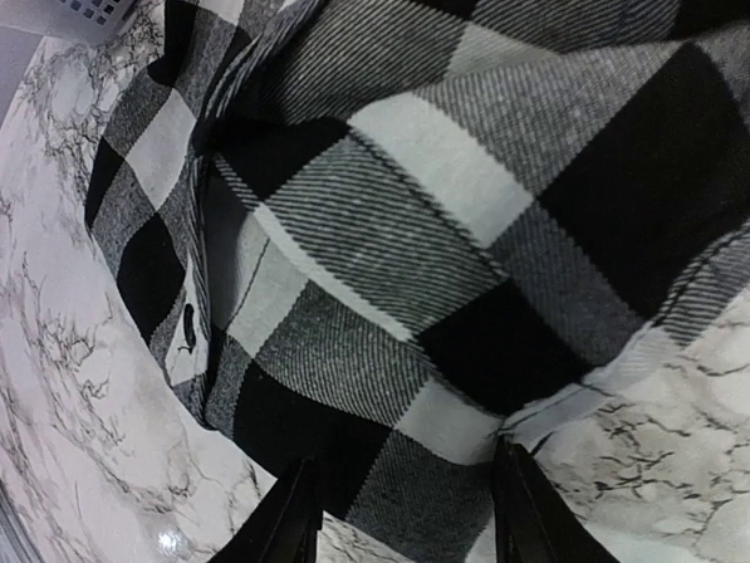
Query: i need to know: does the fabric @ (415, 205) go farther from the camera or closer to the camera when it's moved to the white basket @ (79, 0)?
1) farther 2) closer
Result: 1
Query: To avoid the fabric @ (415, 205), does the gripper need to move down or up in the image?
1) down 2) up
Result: 1
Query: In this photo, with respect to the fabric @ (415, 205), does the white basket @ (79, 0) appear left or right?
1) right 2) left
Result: 2
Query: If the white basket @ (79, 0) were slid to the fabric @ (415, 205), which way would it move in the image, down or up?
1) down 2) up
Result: 1
